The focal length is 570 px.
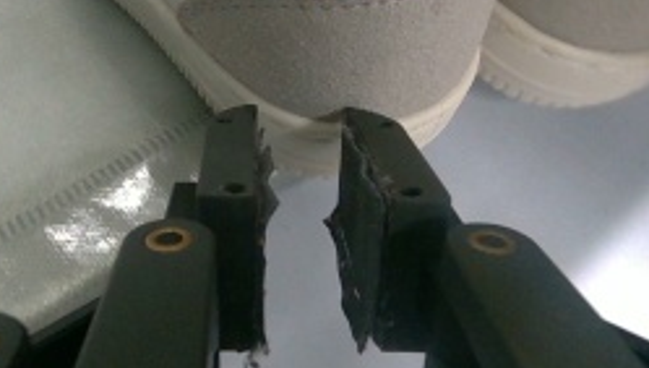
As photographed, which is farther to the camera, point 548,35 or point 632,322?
point 632,322

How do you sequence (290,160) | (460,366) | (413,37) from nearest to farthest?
(460,366) < (413,37) < (290,160)

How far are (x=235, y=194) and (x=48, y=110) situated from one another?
78 millimetres

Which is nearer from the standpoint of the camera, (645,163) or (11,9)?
(11,9)

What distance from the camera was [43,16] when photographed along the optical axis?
0.139 m

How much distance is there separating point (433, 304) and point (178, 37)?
70mm

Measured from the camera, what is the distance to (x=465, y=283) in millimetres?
69

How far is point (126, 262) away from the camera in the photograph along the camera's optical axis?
0.067 meters

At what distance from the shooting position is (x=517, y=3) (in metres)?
0.130

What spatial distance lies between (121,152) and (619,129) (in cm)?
14.3

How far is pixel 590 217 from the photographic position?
0.162 m

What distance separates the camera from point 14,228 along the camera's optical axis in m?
0.119

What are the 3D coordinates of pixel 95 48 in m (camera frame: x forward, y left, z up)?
(0.140, 0.059, 0.035)

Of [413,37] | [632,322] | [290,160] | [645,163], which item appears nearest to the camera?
[413,37]

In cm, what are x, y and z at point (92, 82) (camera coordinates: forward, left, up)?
(13.6, 5.8, 2.6)

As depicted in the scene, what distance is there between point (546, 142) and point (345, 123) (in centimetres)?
8.9

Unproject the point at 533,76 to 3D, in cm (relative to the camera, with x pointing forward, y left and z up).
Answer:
(13.9, -4.9, 2.5)

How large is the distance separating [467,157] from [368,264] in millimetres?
82

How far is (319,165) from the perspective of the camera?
0.393ft

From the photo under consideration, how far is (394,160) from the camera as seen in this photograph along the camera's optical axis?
0.290 ft

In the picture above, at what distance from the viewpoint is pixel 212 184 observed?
0.262ft
